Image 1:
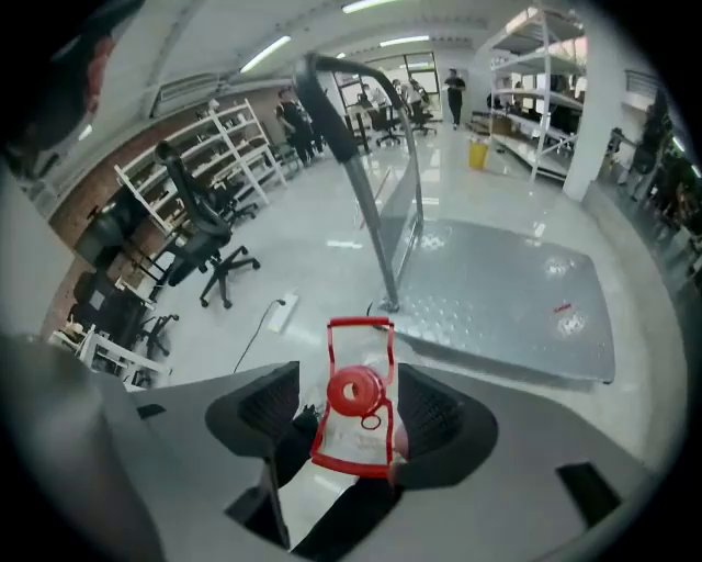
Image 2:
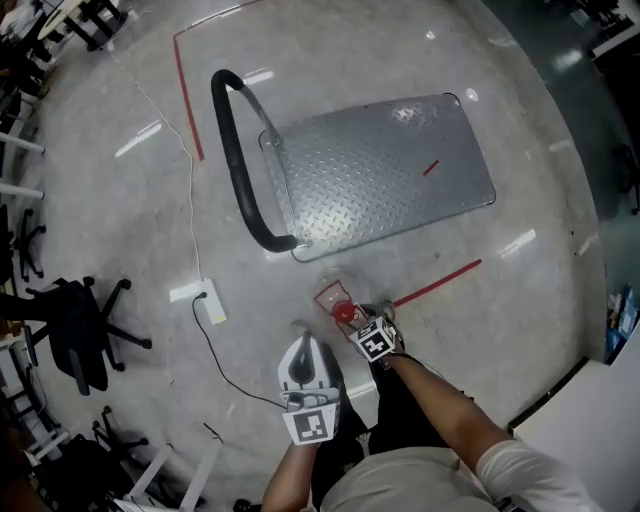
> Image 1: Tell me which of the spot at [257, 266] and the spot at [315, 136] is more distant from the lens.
the spot at [315, 136]
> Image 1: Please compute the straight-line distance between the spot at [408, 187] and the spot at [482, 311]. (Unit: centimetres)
48 cm
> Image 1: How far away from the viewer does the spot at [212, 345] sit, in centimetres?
96 cm
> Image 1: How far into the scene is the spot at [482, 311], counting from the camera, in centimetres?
46 cm
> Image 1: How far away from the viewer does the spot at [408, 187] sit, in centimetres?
47 cm
